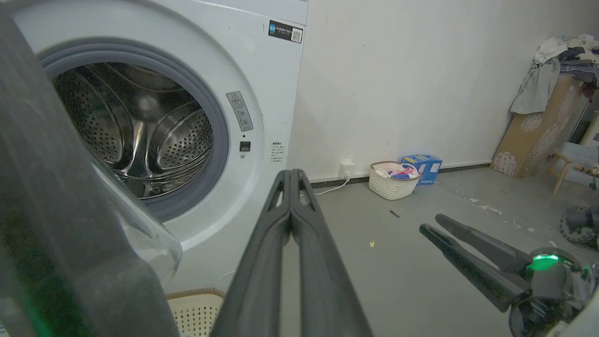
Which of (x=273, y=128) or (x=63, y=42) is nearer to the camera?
(x=63, y=42)

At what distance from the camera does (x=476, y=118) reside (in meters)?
1.78

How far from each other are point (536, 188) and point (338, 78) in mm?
2147

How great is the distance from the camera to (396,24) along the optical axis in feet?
3.65

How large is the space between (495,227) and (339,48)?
4.409ft

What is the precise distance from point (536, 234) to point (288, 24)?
176.2 centimetres

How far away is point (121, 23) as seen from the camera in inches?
12.29

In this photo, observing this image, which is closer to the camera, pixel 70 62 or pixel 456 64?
pixel 70 62

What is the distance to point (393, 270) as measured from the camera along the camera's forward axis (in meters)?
0.90

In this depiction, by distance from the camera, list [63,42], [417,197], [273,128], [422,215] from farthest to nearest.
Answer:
[417,197] > [422,215] > [273,128] > [63,42]

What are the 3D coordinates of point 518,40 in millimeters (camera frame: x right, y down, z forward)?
(1605, -1002, 1566)

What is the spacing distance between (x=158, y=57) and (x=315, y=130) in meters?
0.89

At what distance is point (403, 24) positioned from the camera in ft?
3.71

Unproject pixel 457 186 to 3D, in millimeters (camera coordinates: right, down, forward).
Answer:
(1237, 81, 1753)

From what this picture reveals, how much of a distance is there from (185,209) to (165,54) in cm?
29.4

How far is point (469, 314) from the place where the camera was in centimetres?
74.9

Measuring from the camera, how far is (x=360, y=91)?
1206mm

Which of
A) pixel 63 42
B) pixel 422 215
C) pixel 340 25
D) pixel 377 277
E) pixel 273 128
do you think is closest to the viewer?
pixel 63 42

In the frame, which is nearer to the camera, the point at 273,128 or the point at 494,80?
the point at 273,128

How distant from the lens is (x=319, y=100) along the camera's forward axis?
3.669ft

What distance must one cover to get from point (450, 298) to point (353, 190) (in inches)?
30.14

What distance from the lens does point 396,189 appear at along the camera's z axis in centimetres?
138.1

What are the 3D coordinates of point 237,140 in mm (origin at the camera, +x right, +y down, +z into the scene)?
(-127, -76, 469)
